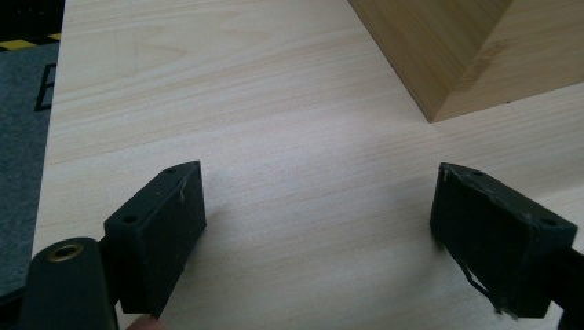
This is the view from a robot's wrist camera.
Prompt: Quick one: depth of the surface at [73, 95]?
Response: 0.131 metres

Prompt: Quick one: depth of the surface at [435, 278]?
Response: 0.094 metres

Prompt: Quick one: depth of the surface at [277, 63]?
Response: 0.140 metres

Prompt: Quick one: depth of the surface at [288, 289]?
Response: 0.093 metres

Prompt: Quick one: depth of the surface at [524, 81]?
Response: 0.115 metres

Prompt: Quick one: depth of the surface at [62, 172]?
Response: 0.113 metres

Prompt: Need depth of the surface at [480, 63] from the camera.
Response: 0.097 metres

